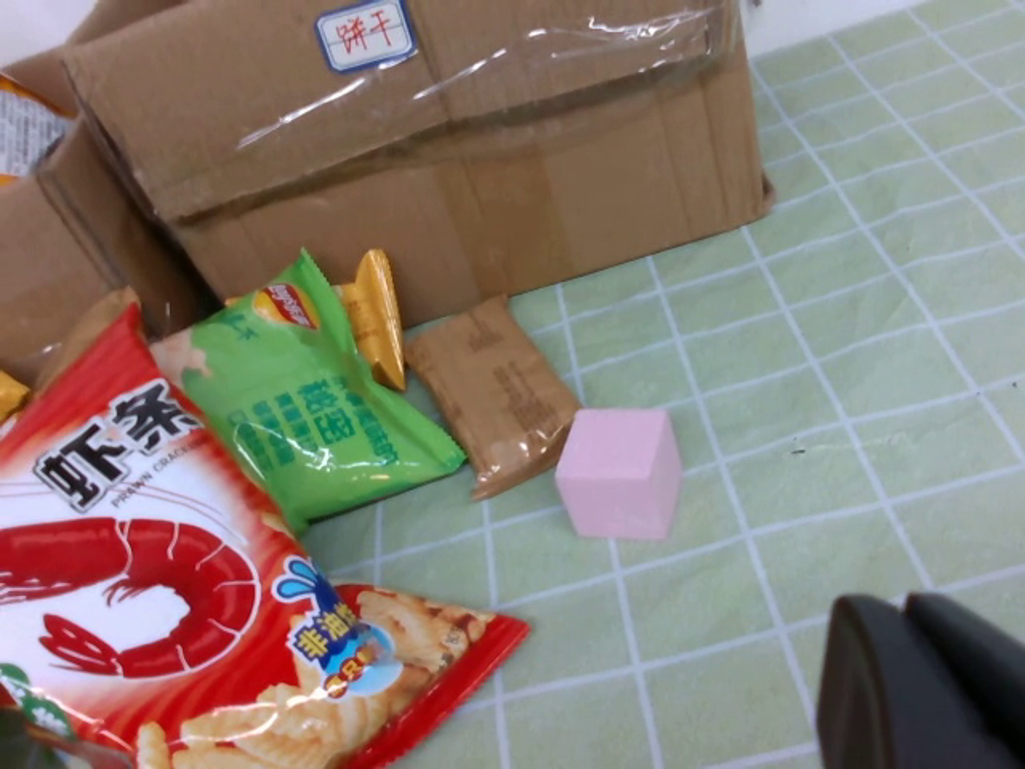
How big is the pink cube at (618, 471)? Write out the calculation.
True size ~ 5.0 cm
Opposite edges: (618, 409), (618, 537)
Size in the image = 537 - 409 = 128 px
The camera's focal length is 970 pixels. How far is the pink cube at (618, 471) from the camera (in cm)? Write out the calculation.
Distance from the camera = focal length * true size / size in the image = 970 * 5.0 / 128 = 37.9 cm
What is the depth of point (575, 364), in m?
0.466
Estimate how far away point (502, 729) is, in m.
0.335
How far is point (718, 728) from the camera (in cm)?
31.2
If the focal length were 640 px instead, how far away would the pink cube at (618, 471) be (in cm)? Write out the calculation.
Distance from the camera = focal length * true size / size in the image = 640 * 5.0 / 128 = 25.0 cm
